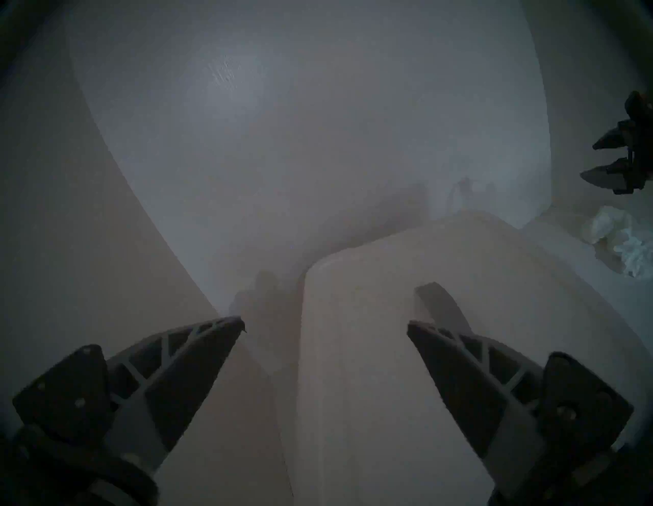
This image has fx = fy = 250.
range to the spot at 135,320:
23.5 cm
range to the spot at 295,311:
51.4 cm
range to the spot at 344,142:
42.2 cm
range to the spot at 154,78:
29.5 cm
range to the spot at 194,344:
7.7 cm
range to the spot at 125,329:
21.3 cm
